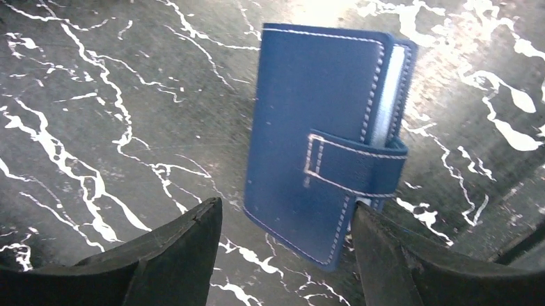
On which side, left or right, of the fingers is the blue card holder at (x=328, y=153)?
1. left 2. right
2. right
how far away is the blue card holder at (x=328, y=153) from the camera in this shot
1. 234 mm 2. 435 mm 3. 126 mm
3. 126 mm
